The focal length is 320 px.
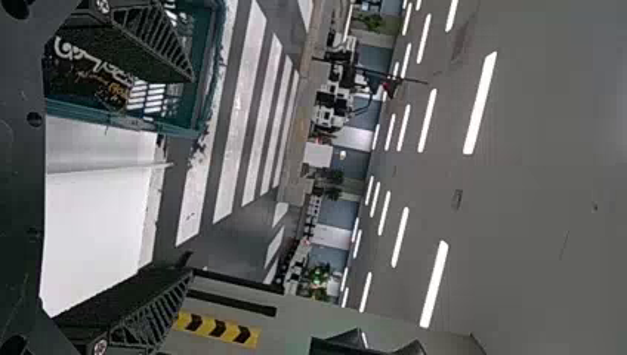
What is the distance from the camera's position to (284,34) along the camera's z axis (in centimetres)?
452.6

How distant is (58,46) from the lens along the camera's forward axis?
0.332 m

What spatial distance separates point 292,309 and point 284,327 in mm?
290

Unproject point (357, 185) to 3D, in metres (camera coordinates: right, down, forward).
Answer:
(2.043, 0.453, 15.129)

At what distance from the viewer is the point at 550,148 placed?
97.48 inches

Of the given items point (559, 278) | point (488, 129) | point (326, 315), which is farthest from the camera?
point (488, 129)

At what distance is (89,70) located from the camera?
15.14 inches

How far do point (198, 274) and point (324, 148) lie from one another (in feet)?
21.410

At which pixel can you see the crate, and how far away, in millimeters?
(133,123), 327 millimeters

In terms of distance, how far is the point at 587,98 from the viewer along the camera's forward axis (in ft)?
7.243

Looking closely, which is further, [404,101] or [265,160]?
[404,101]

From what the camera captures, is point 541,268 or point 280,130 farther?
point 280,130

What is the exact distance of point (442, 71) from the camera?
20.029ft

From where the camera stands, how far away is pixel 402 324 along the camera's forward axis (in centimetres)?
296.3

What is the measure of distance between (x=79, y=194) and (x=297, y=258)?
36.291 feet

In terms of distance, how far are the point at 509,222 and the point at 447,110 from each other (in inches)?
116.52

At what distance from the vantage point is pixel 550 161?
8.007 ft

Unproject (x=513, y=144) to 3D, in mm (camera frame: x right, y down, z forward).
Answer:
(1899, -302, 3021)
